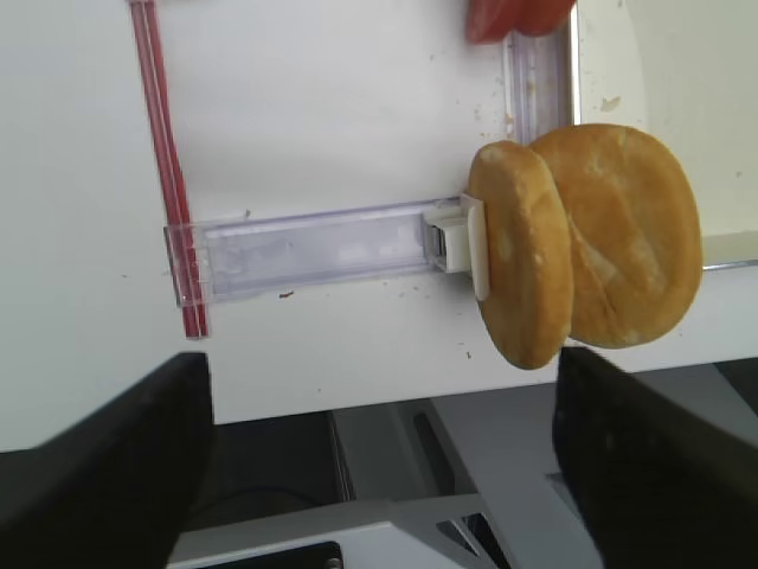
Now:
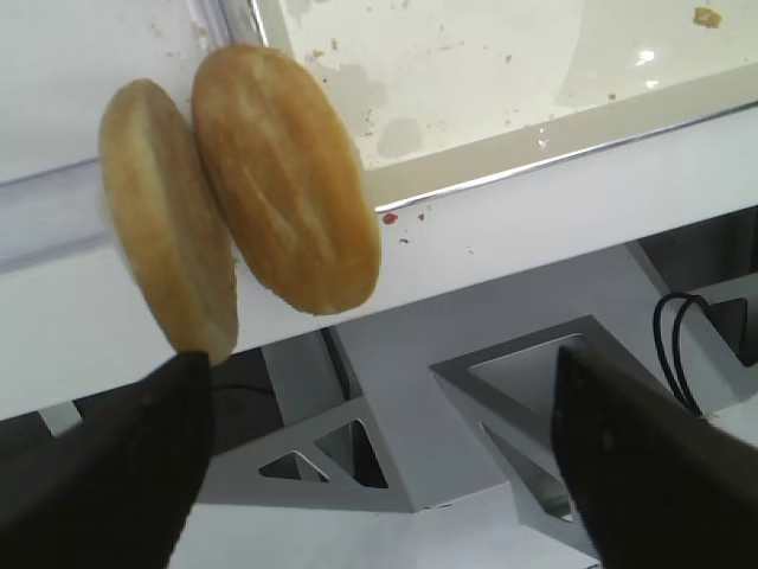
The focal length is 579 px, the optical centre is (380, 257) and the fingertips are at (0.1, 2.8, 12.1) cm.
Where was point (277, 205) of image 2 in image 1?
[599, 245]
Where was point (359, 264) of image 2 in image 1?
[684, 296]
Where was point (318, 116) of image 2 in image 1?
[676, 175]
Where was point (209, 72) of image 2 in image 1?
[554, 141]
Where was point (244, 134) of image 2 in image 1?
[584, 187]
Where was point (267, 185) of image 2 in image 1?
[594, 228]
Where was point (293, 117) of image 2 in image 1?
[653, 173]
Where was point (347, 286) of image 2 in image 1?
[665, 314]
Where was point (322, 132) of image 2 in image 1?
[679, 187]
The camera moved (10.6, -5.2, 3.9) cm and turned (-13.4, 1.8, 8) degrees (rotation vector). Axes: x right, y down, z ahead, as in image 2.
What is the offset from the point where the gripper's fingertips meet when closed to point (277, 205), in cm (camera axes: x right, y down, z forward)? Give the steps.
Match in image 1: (599, 245)
Lens distortion: small
With the camera's turn undone = (599, 245) rotated by (13.4, -1.8, -8) degrees = (573, 77)
Disparity in x = 573 − 277 = 296 px
Pixels from centre = 573 − 380 = 193 px
Depth = (focal length × move right − pixels from centre × move ahead) / disparity = (579 × 10.6 − 193 × 3.9) / 296 = (6137.4 − 752.7) / 296 = 5384.7 / 296 = 18.2 cm
Right of the camera = (x − centre x) × depth / focal length = (277 − 380) × 18.2 / 579 = -3.2 cm
Down from the camera = (y − centre y) × depth / focal length = (205 − 257) × 18.2 / 579 = -1.6 cm
Offset = (right, down, depth) − fingertips = (-3.2, -1.6, 18.2) − (0.1, 2.8, 12.1) = (-3.3, -4.4, 6.1) cm
Would the fingertips close on that exact spot? no
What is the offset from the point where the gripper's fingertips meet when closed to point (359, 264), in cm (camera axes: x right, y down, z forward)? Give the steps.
Match in image 1: (684, 296)
Lens distortion: small
With the camera's turn undone = (684, 296) rotated by (13.4, -1.8, -8) degrees = (660, 118)
Disparity in x = 660 − 359 = 301 px
Pixels from centre = 660 − 380 = 280 px
Depth = (focal length × move right − pixels from centre × move ahead) / disparity = (579 × 10.6 − 280 × 3.9) / 301 = (6137.4 − 1092) / 301 = 5045.4 / 301 = 16.8 cm
Right of the camera = (x − centre x) × depth / focal length = (359 − 380) × 16.8 / 579 = -0.6 cm
Down from the camera = (y − centre y) × depth / focal length = (264 − 257) × 16.8 / 579 = 0.2 cm
Offset = (right, down, depth) − fingertips = (-0.6, 0.2, 16.8) − (0.1, 2.8, 12.1) = (-0.7, -2.6, 4.7) cm
Would the fingertips close on that exact spot? no
